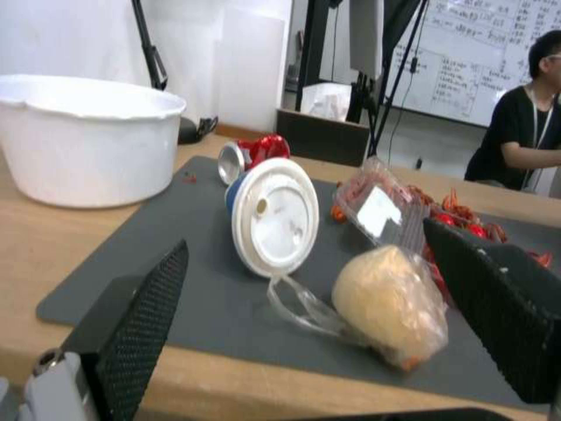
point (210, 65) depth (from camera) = 743 millimeters
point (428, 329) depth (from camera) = 196 millimeters
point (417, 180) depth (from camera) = 717 millimeters
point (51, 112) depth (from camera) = 278 millimeters
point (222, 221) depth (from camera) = 367 millimeters
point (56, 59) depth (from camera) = 748 millimeters
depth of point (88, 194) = 326 millimeters
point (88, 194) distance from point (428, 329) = 357 millimeters
